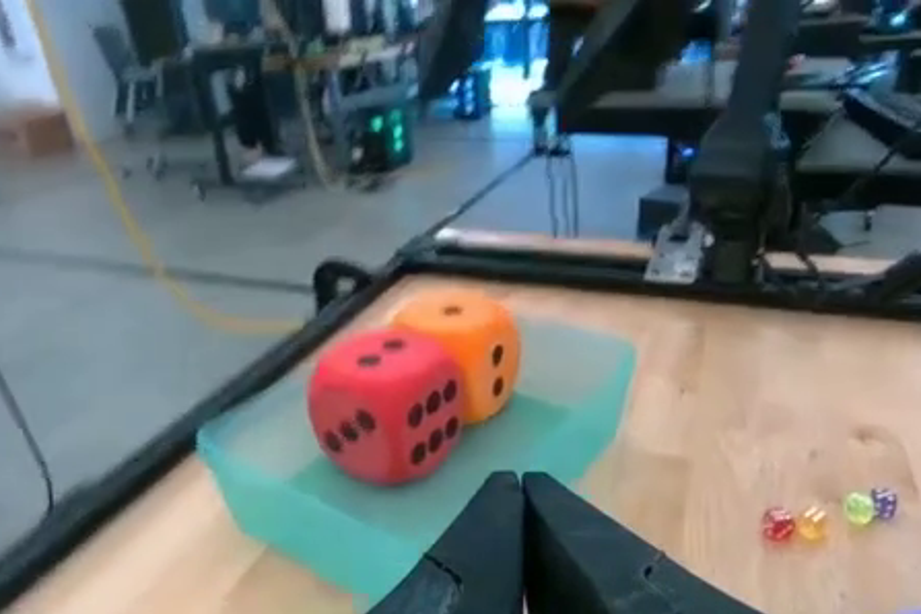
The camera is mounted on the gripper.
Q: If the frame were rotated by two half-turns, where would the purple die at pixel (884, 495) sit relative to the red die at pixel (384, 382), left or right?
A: right
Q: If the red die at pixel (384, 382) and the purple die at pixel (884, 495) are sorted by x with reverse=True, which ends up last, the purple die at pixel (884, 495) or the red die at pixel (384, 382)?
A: the red die
